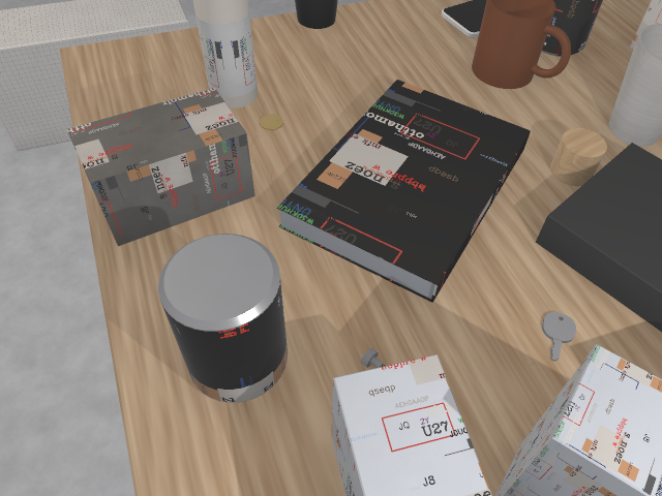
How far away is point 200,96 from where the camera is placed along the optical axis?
1.709 ft

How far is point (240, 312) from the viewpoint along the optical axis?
1.127 feet

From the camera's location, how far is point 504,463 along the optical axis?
1.299 feet

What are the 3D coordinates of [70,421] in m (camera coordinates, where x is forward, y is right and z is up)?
(1.246, -0.544, -0.364)

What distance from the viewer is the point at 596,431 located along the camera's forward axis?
0.860 ft

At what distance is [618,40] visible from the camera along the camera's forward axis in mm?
743

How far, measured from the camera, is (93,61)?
684mm

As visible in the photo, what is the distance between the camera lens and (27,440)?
4.002ft

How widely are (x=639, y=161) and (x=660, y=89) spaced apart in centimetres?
7.9

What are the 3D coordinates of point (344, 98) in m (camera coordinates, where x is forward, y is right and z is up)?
(0.651, 0.016, 0.170)

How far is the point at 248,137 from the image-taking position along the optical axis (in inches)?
23.87

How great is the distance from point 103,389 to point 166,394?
961 mm

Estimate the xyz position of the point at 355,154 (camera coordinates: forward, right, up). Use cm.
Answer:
(55.4, 2.4, 9.0)

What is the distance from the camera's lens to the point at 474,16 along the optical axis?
0.756 meters

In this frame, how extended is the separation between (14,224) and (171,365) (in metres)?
1.351

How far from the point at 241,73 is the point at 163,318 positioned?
0.913 feet
